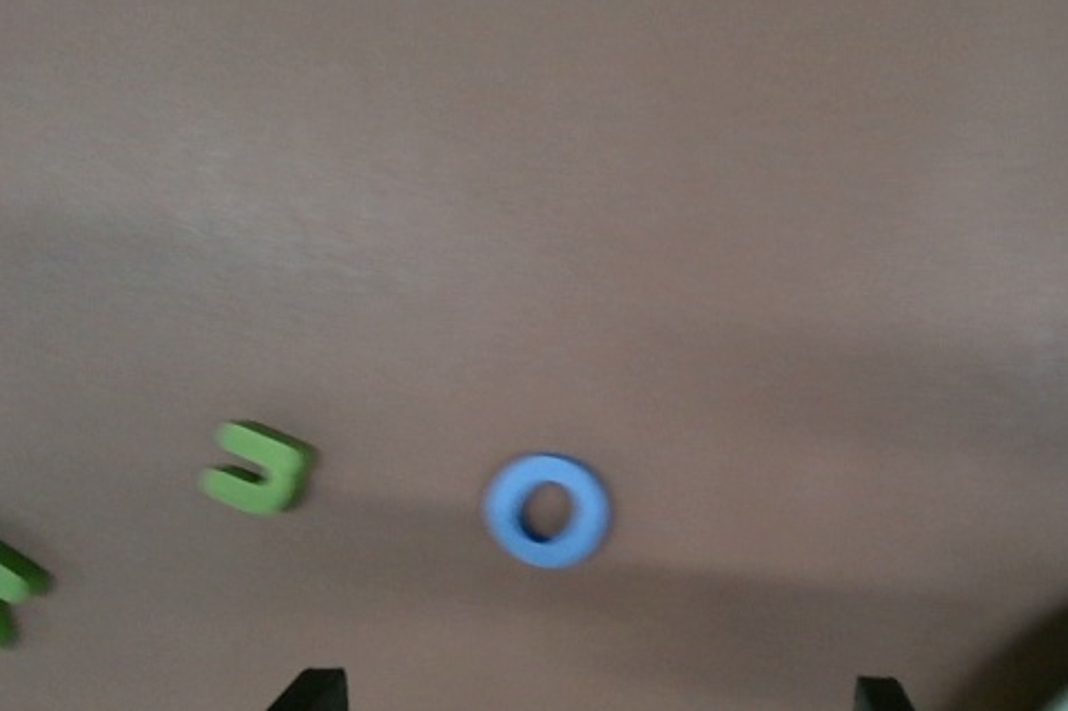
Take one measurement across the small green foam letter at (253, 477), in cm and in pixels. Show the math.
Actual size ≈ 2.5 cm
Edges: (242, 510), (272, 429)
Size in the image = √((272 - 242)² + (510 - 429)²) = 86 px
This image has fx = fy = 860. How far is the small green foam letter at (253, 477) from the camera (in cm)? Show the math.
Depth = focal length × actual size / size in the image = 860 × 2.5 / 86 = 25.0 cm
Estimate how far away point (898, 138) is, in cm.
24.2
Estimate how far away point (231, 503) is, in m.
0.246
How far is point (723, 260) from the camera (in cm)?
24.6
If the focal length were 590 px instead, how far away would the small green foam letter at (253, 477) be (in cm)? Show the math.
Depth = focal length × actual size / size in the image = 590 × 2.5 / 86 = 17.2 cm
